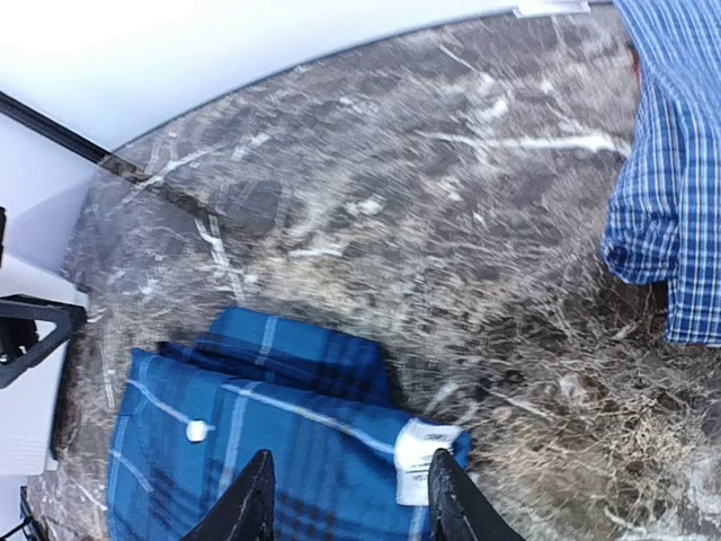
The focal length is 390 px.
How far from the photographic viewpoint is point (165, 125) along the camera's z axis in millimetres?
533

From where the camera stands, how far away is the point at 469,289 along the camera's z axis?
202 mm

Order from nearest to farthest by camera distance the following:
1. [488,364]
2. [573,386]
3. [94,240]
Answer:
[573,386] < [488,364] < [94,240]

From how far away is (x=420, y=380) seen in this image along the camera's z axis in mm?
200

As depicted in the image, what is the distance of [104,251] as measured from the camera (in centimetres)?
47.9

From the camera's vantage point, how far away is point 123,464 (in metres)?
0.246

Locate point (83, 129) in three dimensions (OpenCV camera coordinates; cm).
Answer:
(-52.3, -27.9, 59.8)

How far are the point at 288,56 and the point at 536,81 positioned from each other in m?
0.281

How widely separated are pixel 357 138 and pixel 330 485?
23.3 cm

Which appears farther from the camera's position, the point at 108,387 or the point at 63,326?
the point at 108,387

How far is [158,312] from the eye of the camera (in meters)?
0.350

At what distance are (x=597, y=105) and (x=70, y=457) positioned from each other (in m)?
0.674

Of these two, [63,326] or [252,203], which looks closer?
[63,326]

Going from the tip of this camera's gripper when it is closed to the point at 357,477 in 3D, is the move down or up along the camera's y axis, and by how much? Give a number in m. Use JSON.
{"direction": "down", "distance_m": 0.041}

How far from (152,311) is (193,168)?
0.537ft

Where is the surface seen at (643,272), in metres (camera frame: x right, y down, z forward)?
(0.110, 0.000, 0.116)

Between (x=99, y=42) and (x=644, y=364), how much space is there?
0.622 meters

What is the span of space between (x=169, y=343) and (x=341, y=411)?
216 millimetres

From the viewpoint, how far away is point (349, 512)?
0.499ft

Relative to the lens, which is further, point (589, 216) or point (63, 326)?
point (63, 326)

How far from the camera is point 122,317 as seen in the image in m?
0.391

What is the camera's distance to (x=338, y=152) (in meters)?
0.285

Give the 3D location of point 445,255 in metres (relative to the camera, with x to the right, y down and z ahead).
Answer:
(0.054, -0.009, 0.215)

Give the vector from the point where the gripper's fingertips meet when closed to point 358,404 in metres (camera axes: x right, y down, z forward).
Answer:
(0.004, 0.012, 0.084)

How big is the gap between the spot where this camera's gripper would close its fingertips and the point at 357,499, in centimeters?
7.8

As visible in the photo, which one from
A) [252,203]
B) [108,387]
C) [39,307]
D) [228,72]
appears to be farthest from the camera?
[228,72]

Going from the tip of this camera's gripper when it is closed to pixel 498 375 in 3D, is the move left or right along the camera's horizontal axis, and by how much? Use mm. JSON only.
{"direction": "right", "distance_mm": 74}
